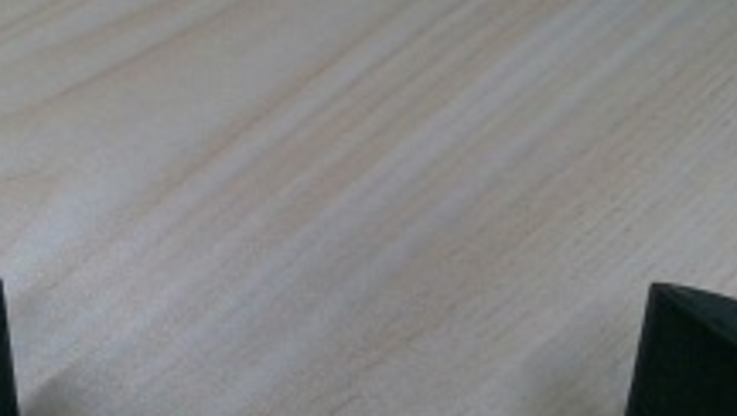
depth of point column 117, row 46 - 13.3 centimetres
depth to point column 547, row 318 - 11.4 centimetres
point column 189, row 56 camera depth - 13.4 centimetres
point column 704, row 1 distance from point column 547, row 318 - 7.8 centimetres
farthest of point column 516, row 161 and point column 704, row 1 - point column 704, row 1
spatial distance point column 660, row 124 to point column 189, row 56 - 8.3 centimetres
